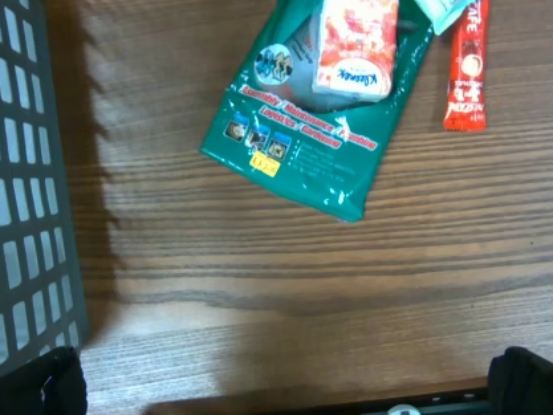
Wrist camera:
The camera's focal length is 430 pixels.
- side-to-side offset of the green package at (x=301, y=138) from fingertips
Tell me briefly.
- Should be 0.007 meters to the right.
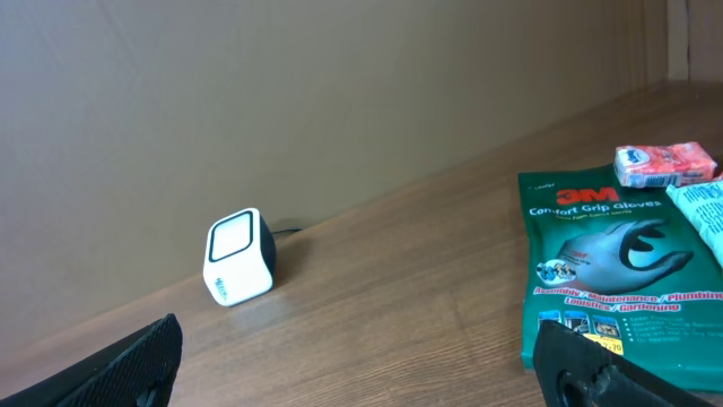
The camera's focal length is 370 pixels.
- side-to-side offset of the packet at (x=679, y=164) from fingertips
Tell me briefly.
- Should be 0.319 meters to the right.
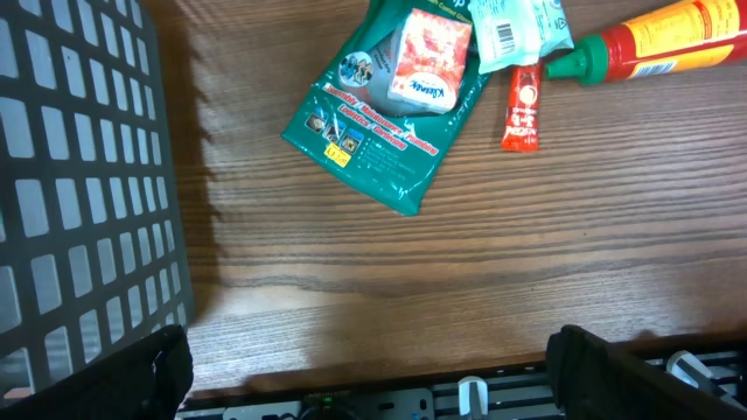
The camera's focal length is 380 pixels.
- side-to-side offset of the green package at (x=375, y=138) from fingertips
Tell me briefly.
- Should be 0.001 meters to the right.
